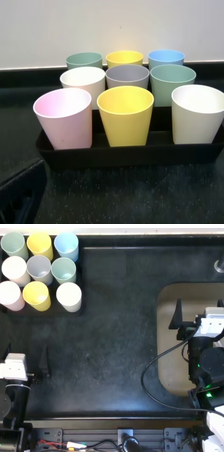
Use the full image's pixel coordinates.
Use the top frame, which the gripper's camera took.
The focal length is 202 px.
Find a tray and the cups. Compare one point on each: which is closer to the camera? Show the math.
Tray: pixel (132, 152), depth ≈ 27.1 cm
Cups: pixel (125, 115), depth ≈ 23.8 cm
Compare the depths: 23.8 < 27.1
Answer: cups
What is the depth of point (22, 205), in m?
0.081
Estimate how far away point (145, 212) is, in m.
0.232
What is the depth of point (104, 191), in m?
0.256
